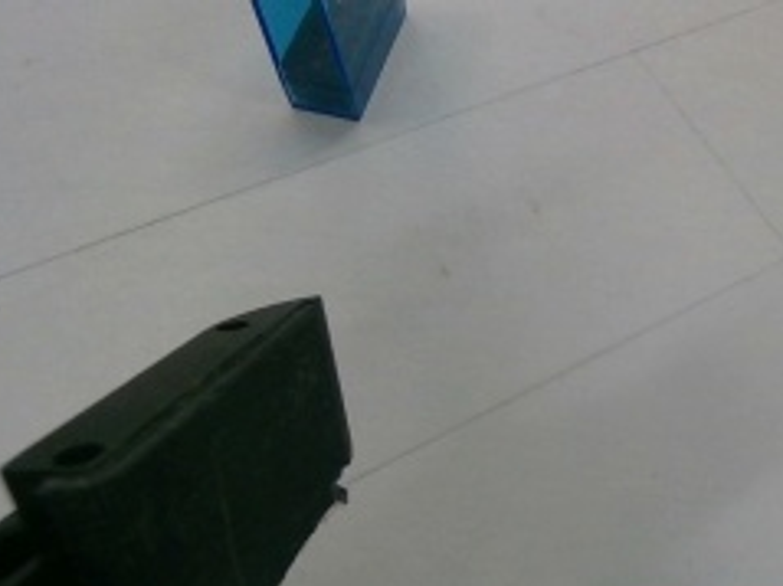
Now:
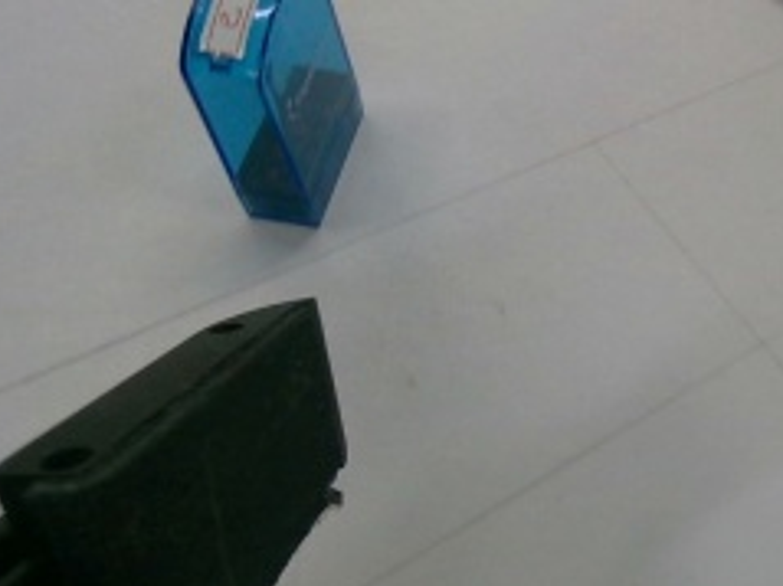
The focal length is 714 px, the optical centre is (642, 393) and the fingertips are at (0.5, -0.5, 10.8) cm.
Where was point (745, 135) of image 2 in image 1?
out of view
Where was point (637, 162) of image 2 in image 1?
[677, 72]
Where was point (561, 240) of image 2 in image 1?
[598, 145]
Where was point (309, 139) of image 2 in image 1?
[354, 31]
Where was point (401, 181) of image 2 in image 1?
[442, 79]
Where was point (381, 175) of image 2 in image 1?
[423, 72]
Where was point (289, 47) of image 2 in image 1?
out of view
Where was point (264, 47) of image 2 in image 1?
out of view
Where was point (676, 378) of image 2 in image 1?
[706, 283]
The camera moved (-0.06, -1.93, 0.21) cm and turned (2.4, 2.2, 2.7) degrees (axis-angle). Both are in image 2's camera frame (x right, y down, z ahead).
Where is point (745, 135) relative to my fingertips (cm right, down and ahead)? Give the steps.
Same point in image 1: out of view, so can't triangulate
Estimated depth: about 25.3 cm
Right of the camera = (x - centre x) * depth / focal length = (745 - 642) * 25.3 / 714 = 3.6 cm
Down from the camera = (y - centre y) * depth / focal length = (135 - 393) * 25.3 / 714 = -9.1 cm
From the fingertips = (right, down, depth) - fingertips = (3.6, -9.1, 25.3) - (0.5, -0.5, 10.8) = (3.1, -8.6, 14.5) cm
Would closing now pinch that exact spot? no
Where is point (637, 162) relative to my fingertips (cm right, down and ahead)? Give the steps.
Same point in image 1: (677, 72)
Lens distortion: small
Without the rotation = (677, 72) rotated by (-2.4, -2.2, -2.7) degrees = (635, 107)
Disparity in y = 107 - 162 = -55 px
Pixels from centre = 107 - 393 = -286 px
Depth = (focal length * move down - pixels from centre * move ahead) / disparity = (714 * (-1.93) - (-286) * 0.21) / (-55) = (-1378.02 - (-60.06)) / (-55) = -1317.96 / (-55) = 24.0 cm
Right of the camera = (x - centre x) * depth / focal length = (637 - 642) * 24.0 / 714 = -0.2 cm
Down from the camera = (y - centre y) * depth / focal length = (162 - 393) * 24.0 / 714 = -7.8 cm
From the fingertips = (right, down, depth) - fingertips = (-0.2, -7.8, 24.0) - (0.5, -0.5, 10.8) = (-0.7, -7.3, 13.2) cm
Would closing now pinch that exact spot? no
